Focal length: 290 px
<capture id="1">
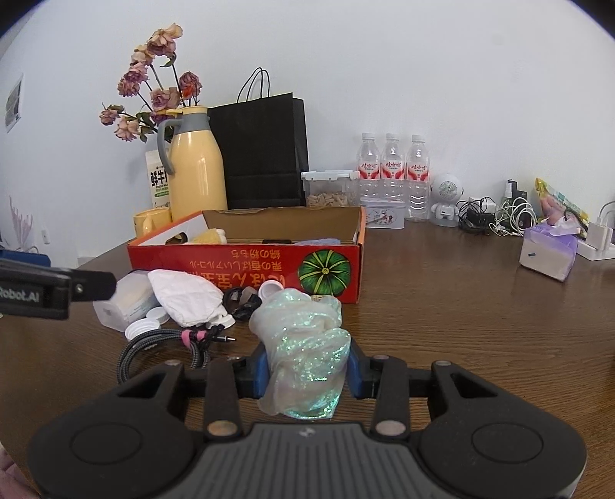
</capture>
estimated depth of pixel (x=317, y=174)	613 mm.
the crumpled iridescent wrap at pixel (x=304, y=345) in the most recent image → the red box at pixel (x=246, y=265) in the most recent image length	226 mm.
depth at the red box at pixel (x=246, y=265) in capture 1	327 mm.
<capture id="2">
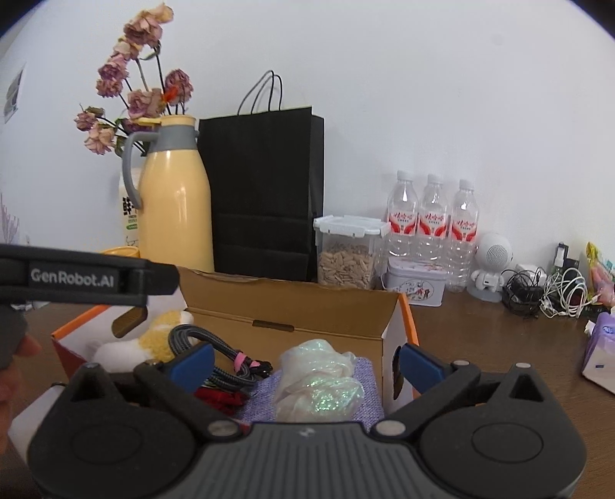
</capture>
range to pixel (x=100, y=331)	252 mm.
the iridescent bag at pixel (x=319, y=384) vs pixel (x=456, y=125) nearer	The iridescent bag at pixel (x=319, y=384).
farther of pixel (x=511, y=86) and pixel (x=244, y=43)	Pixel (x=244, y=43).
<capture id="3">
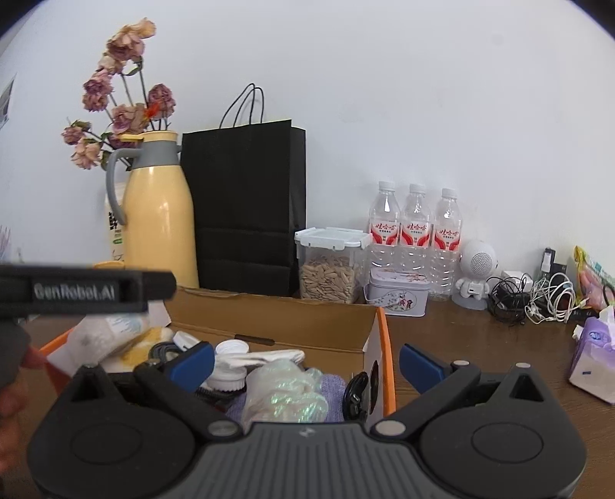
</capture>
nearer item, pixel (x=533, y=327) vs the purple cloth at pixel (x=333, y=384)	The purple cloth at pixel (x=333, y=384).
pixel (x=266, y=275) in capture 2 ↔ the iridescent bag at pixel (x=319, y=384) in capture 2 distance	394 mm.
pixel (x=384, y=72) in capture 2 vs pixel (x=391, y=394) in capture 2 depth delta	230 mm.
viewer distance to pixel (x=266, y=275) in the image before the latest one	548 mm.
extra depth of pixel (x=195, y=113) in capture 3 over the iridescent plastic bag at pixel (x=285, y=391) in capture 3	403 mm.
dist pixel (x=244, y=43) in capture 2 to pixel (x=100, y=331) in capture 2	672 mm.
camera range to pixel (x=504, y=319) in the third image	455 mm.
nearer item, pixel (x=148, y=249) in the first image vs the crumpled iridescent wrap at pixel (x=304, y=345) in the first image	The crumpled iridescent wrap at pixel (x=304, y=345) in the first image.
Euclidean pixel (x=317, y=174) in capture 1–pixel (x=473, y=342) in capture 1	495 mm.
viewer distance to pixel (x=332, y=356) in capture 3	356 mm.
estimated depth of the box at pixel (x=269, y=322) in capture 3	374 mm.
